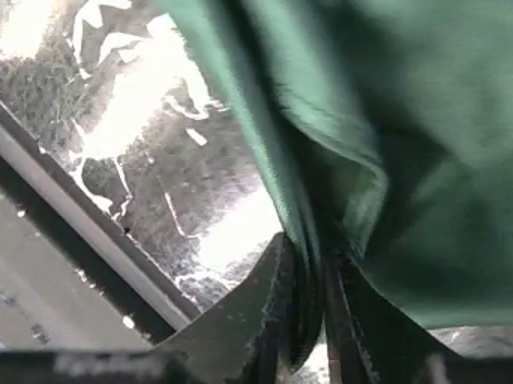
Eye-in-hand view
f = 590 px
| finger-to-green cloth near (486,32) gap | 2.7in. |
